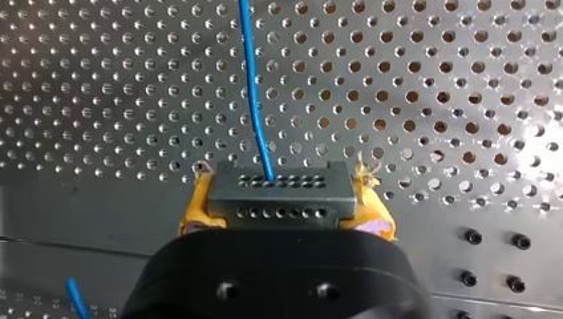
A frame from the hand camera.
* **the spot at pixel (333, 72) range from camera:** 291 mm.
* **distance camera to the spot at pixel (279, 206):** 117 mm.
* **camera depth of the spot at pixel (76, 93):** 342 mm.
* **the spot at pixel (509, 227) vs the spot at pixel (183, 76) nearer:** The spot at pixel (509, 227).
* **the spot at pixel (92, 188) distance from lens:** 349 mm.
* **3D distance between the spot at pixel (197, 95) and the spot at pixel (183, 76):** 18 mm.
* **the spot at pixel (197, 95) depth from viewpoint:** 321 mm.
